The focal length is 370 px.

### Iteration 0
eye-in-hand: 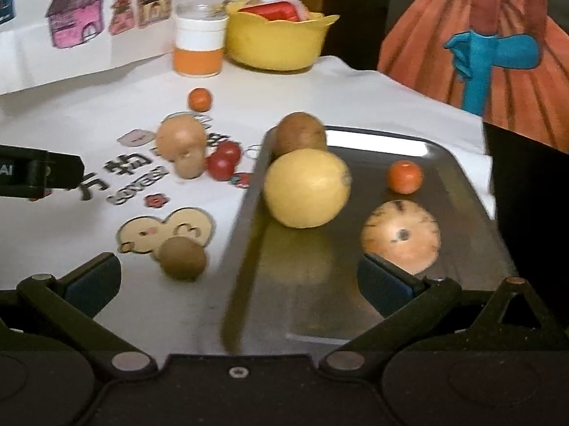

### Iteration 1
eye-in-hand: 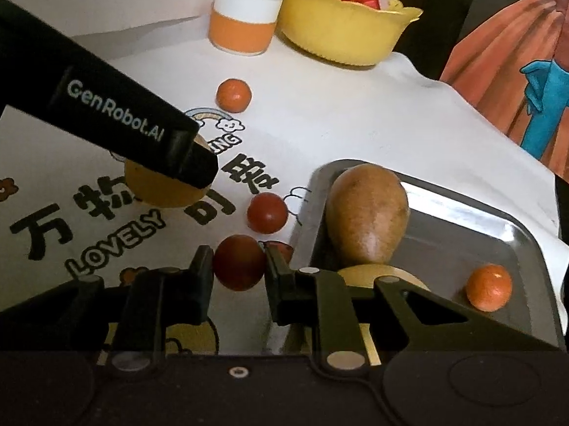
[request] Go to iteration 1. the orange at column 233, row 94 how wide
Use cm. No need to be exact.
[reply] The orange at column 233, row 94 measures 3 cm across.
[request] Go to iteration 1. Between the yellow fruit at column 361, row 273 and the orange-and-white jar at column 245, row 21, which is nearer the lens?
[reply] Looking at the orange-and-white jar at column 245, row 21 and the yellow fruit at column 361, row 273, the camera sits closer to the yellow fruit.
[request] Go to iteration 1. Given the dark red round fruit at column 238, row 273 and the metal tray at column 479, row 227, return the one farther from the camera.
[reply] Of the dark red round fruit at column 238, row 273 and the metal tray at column 479, row 227, the camera is farther from the metal tray.
